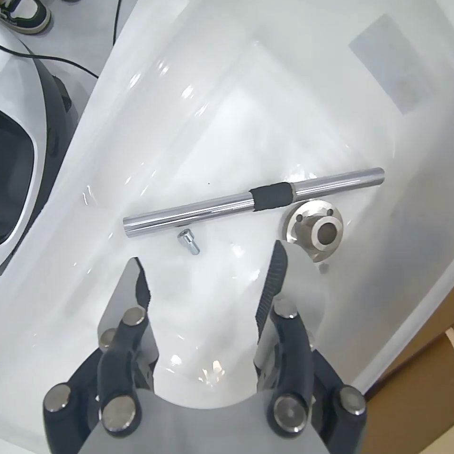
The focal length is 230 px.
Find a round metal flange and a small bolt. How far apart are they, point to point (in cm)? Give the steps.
Round metal flange: pixel (316, 229), depth ≈ 18.5 cm
Small bolt: pixel (188, 242), depth ≈ 19.9 cm
Gap in the image plane ≈ 10.7 cm
Depth gap = 19.9 − 18.5 = 1.4 cm
Distance = √(gap in the image plane² + depth gap²) = √(10.7² + 1.4²) = 10.8 cm
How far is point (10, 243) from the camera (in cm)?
47.4
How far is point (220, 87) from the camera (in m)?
0.18
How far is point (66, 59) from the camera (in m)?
0.67
